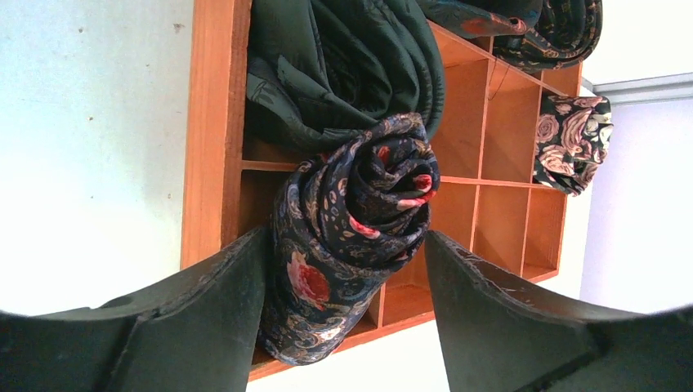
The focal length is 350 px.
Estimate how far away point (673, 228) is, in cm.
50.1
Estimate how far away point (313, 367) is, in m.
0.222
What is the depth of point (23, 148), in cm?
12.5
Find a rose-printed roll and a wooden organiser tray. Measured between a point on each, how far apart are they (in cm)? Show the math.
Rose-printed roll: pixel (572, 139), depth ≈ 27.6 cm
Wooden organiser tray: pixel (214, 122), depth ≈ 13.5 cm
Gap in the image plane ≈ 23.0 cm
Depth gap = 27.6 - 13.5 = 14.1 cm
Total distance = sqrt(gap in the image plane^2 + depth gap^2) = sqrt(23.0^2 + 14.1^2) = 27.0 cm
